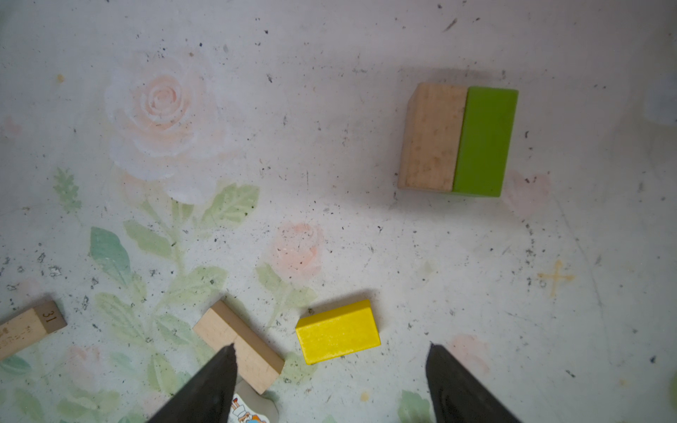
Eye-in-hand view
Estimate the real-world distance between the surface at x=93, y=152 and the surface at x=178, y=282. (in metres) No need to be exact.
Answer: ~0.12 m
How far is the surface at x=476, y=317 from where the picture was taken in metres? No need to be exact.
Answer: It's roughly 0.19 m from the lens.
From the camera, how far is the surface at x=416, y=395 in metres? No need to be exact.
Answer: I'd say 0.20 m.
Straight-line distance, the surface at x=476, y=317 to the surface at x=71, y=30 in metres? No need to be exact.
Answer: Looks like 0.38 m.
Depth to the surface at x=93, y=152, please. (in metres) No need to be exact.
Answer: The camera is 0.19 m from the surface at x=93, y=152.
